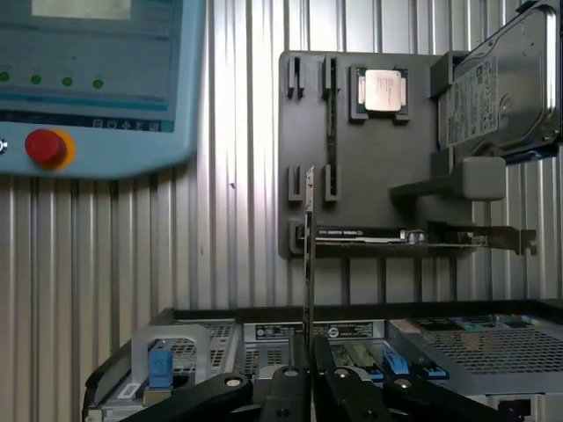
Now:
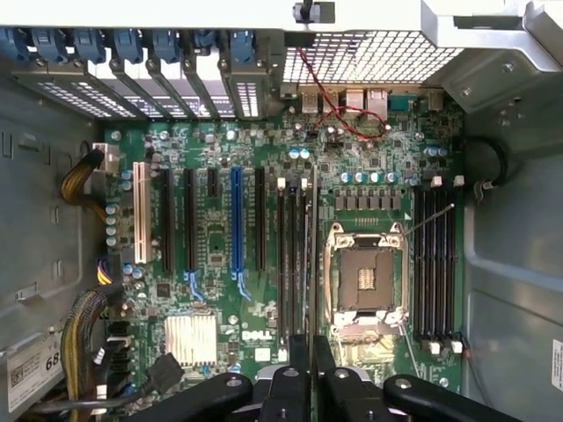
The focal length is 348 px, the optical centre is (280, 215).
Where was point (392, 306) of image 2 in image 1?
out of view
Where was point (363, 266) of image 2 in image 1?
out of view
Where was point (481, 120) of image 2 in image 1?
out of view
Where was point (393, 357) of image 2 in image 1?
out of view
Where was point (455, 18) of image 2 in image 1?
out of view
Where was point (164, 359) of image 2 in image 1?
out of view
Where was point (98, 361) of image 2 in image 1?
out of view
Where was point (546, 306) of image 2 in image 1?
out of view
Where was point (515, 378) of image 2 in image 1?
out of view
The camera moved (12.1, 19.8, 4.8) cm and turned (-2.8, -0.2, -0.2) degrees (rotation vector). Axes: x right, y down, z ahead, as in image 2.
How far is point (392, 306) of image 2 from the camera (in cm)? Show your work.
In image 1: out of view, so can't triangulate
Depth ≈ 31.7 cm
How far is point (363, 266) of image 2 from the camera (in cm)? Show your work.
In image 1: out of view, so can't triangulate
Depth ≈ 31.5 cm
